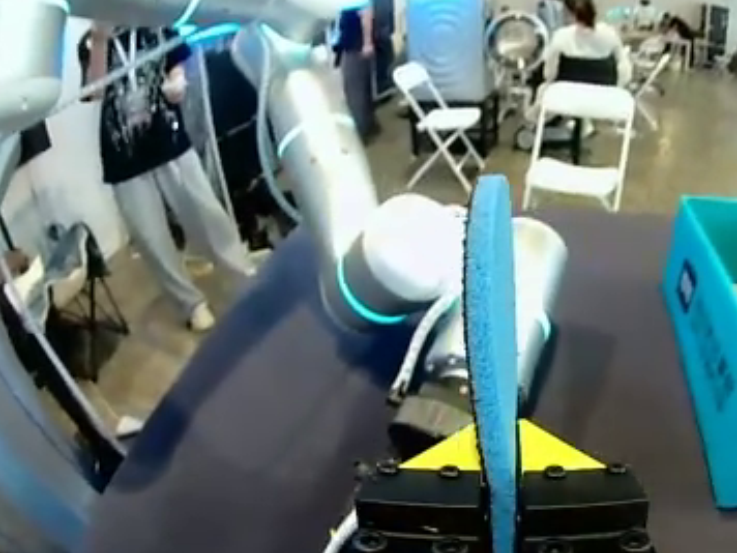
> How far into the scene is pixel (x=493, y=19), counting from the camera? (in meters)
About 2.647 meters from the camera.
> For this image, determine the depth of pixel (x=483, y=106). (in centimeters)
Approximately 291.4 centimeters.
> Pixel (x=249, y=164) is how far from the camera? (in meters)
It's 2.950 meters away.
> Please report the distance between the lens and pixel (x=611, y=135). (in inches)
Approximately 119.6 inches.
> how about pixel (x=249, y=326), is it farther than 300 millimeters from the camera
Yes
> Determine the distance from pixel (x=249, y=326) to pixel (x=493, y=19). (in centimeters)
I get 294.6 centimeters.
